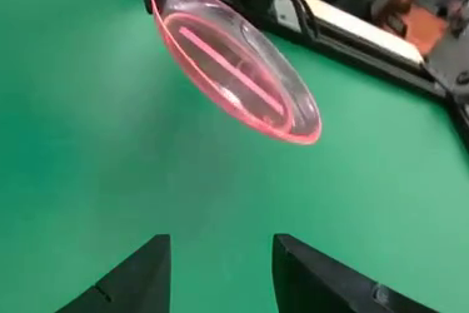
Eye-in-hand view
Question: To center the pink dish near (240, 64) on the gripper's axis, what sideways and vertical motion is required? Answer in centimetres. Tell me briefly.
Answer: It's 3.1 cm right and 3.0 cm up.

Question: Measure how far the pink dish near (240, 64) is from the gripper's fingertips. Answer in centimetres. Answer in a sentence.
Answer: Distance from the claw tips to the pink dish near (240, 64) is estimated at 21.4 cm.

